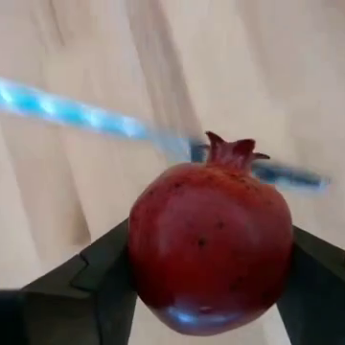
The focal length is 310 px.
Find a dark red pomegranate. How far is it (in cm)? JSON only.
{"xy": [210, 246], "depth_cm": 7.1}
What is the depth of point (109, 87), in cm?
20.0
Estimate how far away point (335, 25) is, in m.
0.162
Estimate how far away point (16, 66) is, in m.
0.219
